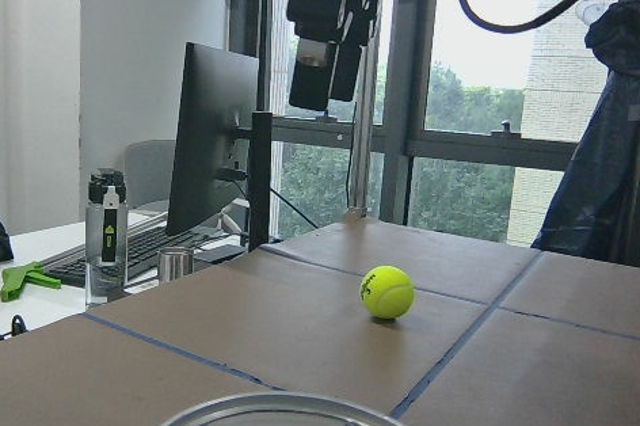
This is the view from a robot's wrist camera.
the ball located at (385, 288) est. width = 6.5 centimetres
